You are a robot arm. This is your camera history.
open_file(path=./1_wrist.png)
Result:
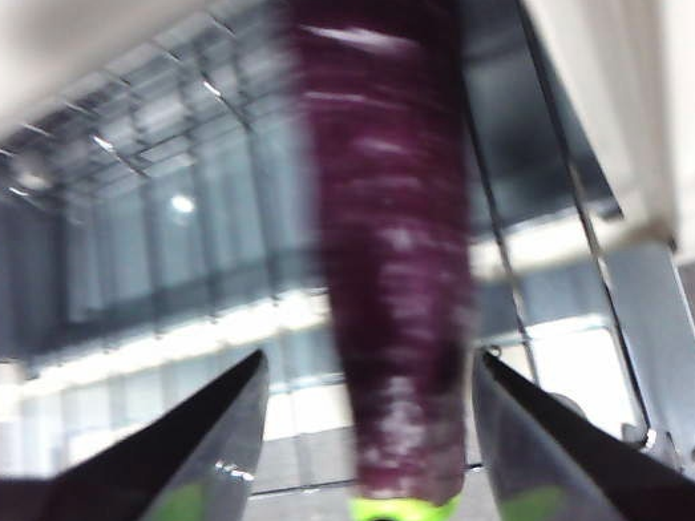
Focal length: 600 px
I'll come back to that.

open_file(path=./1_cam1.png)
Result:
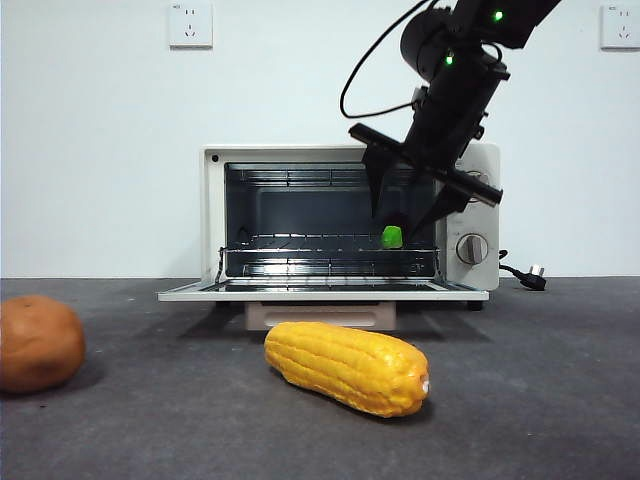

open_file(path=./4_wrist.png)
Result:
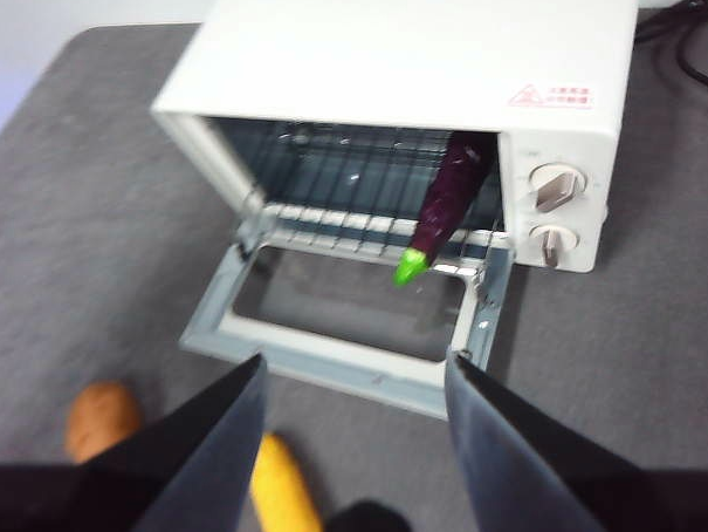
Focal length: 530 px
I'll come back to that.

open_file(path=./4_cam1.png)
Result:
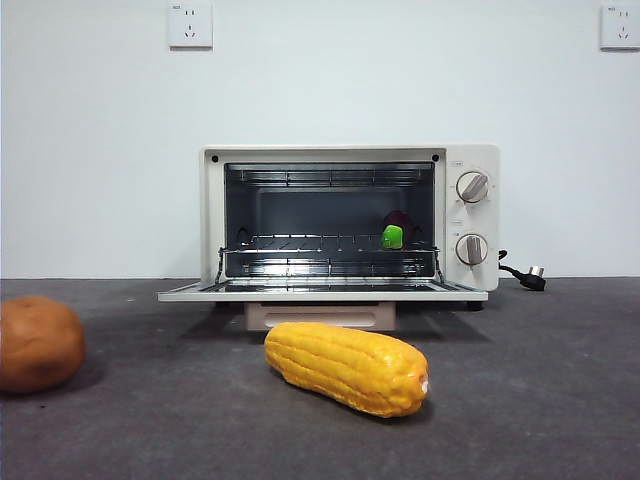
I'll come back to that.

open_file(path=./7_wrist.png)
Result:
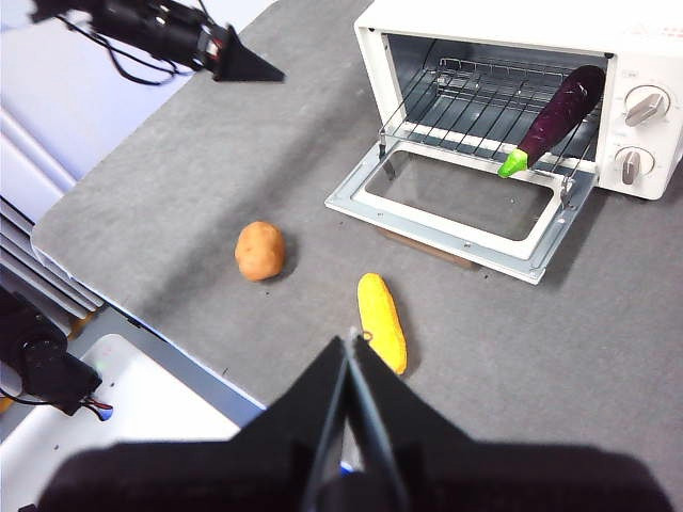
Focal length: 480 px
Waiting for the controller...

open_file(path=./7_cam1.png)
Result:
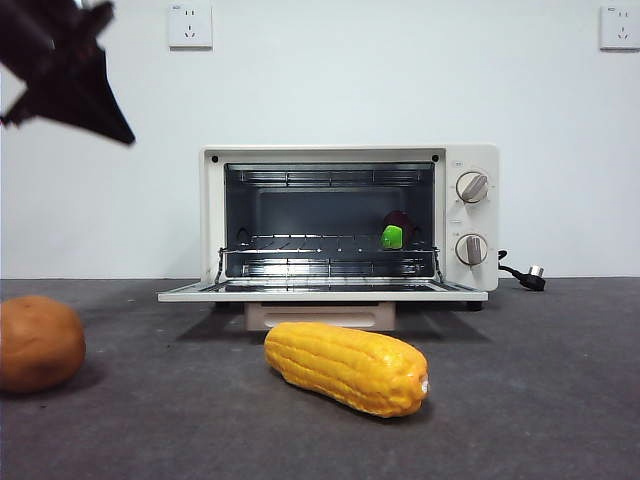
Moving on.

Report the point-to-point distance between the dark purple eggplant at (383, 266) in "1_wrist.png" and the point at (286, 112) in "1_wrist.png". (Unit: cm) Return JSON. {"value_cm": 15.3}
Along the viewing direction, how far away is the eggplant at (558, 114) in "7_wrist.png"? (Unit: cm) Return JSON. {"value_cm": 51.1}
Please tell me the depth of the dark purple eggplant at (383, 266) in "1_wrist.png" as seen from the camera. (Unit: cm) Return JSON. {"value_cm": 12.1}
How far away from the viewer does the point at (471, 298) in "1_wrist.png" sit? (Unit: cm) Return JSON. {"value_cm": 13.3}
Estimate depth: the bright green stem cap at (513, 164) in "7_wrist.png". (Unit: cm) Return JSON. {"value_cm": 51.7}
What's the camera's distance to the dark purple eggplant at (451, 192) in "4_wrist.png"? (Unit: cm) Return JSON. {"value_cm": 42.4}
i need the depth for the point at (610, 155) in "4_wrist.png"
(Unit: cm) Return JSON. {"value_cm": 32.5}
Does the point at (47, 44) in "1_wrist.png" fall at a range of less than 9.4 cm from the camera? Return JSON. {"value": false}
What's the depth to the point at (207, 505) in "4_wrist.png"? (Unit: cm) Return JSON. {"value_cm": 9.5}
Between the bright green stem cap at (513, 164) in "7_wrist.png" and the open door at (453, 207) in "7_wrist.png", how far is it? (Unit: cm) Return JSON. {"value_cm": 12.5}
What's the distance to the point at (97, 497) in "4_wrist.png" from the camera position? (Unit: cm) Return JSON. {"value_cm": 6.1}
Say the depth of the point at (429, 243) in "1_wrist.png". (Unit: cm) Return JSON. {"value_cm": 12.2}
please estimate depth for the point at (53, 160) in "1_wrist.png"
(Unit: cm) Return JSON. {"value_cm": 29.9}
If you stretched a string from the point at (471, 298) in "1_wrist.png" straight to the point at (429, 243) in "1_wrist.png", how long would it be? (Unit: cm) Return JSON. {"value_cm": 1.9}
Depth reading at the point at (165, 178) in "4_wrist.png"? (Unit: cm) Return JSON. {"value_cm": 70.1}
